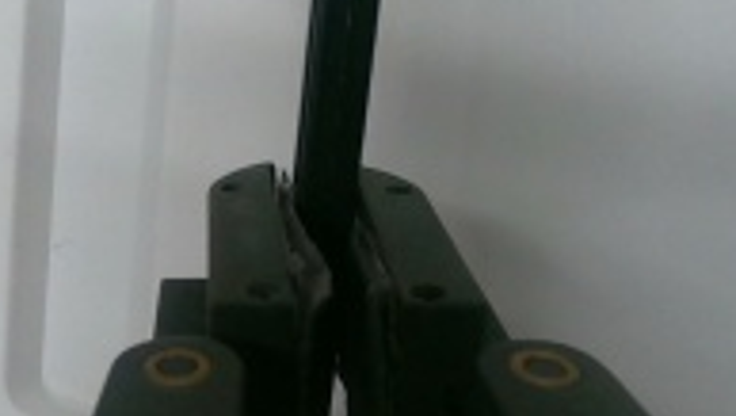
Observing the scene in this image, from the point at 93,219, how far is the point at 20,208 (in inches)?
0.58

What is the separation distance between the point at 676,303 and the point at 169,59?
0.091 m

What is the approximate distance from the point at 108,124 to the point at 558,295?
0.084 m

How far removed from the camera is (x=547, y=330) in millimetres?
134

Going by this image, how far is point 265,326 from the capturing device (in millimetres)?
75

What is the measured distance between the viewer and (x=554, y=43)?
127 mm

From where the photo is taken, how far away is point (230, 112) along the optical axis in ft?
0.469

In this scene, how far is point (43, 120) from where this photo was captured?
0.152 m

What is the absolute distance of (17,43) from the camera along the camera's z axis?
5.83 inches

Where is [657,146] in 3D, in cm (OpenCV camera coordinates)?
(4.1, -0.9, 12.6)

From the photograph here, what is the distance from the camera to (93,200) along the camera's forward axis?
0.154 m

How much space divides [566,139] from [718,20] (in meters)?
0.025

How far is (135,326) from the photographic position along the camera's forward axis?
0.155m

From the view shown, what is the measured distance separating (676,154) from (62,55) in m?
0.107

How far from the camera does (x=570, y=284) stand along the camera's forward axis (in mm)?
131

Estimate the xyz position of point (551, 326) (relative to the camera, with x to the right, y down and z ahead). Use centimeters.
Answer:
(2.7, 1.8, 13.3)

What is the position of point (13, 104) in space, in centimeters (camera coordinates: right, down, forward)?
(-6.8, -2.0, 15.0)
